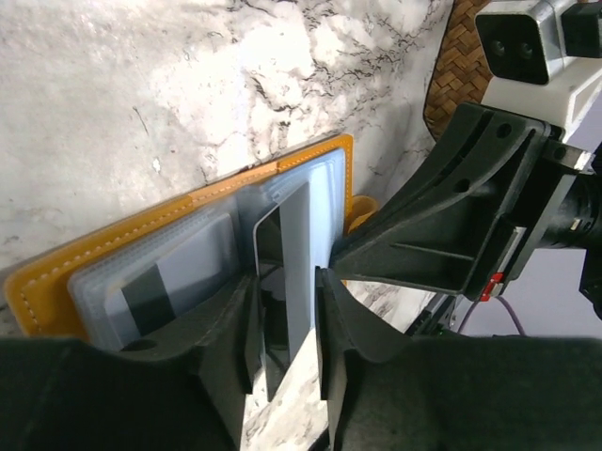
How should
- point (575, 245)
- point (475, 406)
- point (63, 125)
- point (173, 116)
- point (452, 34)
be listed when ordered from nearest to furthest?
1. point (475, 406)
2. point (63, 125)
3. point (173, 116)
4. point (575, 245)
5. point (452, 34)

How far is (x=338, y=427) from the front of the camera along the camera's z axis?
0.219ft

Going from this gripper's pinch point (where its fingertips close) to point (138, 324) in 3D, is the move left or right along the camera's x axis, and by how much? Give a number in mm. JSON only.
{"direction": "left", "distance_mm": 42}

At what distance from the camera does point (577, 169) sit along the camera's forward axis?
0.173 m

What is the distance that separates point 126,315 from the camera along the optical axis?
10.3cm

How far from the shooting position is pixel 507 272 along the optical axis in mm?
202

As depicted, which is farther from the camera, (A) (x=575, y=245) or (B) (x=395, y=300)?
(B) (x=395, y=300)

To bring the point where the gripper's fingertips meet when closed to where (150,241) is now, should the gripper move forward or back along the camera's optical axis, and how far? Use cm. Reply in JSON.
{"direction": "back", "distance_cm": 3.6}

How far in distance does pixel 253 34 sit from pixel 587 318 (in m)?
0.748

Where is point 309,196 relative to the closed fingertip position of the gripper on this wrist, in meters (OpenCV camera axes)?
(0.009, -0.034, 0.017)

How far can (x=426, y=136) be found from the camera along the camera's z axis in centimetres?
30.7

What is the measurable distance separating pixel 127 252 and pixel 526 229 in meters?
0.190

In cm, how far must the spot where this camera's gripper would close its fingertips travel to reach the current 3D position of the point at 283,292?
1.4

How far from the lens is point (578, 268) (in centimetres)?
61.8

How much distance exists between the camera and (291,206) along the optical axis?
0.154 metres

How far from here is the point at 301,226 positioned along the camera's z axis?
0.164 meters

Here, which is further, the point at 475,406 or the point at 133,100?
the point at 133,100

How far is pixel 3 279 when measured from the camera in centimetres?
9.0

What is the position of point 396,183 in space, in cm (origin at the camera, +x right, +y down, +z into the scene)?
(7.0, -3.5, 27.9)

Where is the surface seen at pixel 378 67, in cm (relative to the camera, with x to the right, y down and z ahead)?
(4.4, -9.6, 21.5)

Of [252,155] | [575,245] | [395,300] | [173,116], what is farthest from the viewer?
[395,300]

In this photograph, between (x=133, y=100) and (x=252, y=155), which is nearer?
(x=133, y=100)

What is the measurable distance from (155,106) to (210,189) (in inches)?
1.35

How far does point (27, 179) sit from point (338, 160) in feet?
0.436

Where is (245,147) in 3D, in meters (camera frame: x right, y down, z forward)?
(-0.023, -0.033, 0.145)

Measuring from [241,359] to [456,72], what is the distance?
0.887 ft

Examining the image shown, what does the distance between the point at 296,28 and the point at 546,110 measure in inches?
5.27
